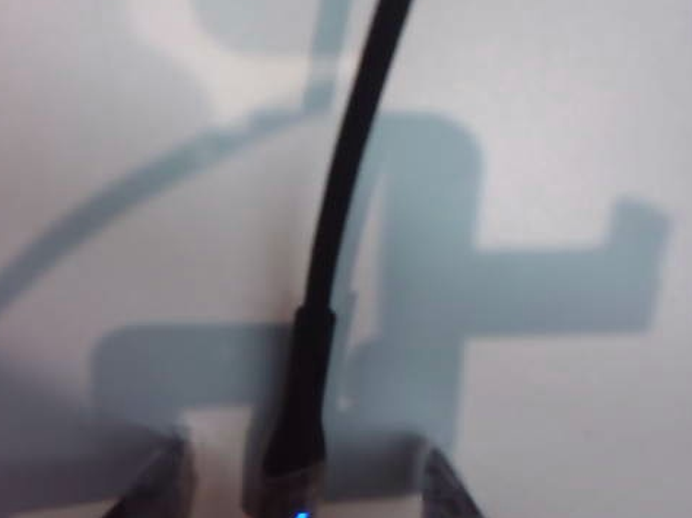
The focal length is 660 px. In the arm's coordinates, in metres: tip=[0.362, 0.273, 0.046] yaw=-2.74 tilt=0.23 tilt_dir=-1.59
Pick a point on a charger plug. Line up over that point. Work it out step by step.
Charger plug: pixel (297, 451)
Going straight down, the gripper lands at: (305, 452)
Gap right in the image ≈ -0.001 m
Gap up in the image ≈ 0.002 m
Image right, in the arm's axes = (cos(yaw), sin(yaw)) = (cos(-2.74), sin(-2.74)) = (-0.920, -0.391)
Image up, in the arm's axes = (-sin(yaw), cos(yaw)) = (0.391, -0.920)
Move = gap right · image right + gap up · image up = -0.001 · (-0.920, -0.391) + 0.002 · (0.391, -0.920) = (0.002, -0.001) m
Target = tip + move = (0.362, 0.273) + (0.002, -0.001) = (0.364, 0.272) m
Length of the move = √(0.002² + (-0.001)²) = 0.002 m
Already lined up (within 0.02 m)? 0.002 < 0.02, so yes
